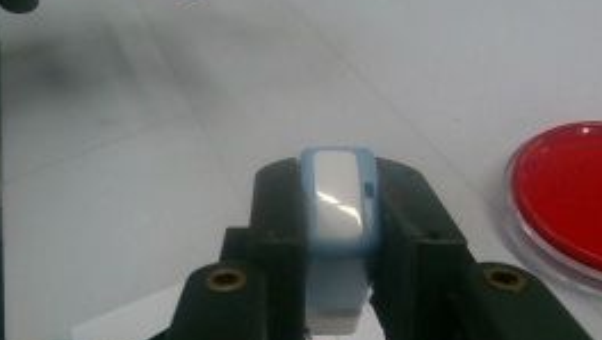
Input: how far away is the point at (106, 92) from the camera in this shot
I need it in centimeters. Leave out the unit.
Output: 30.0
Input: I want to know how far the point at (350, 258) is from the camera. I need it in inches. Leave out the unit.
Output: 3.1
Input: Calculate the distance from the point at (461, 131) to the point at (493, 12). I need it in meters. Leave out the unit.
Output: 0.112
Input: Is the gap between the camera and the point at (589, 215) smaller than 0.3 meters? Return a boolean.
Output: true
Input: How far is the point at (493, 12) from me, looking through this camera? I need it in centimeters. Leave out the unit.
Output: 30.9
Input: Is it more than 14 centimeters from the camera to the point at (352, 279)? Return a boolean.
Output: false
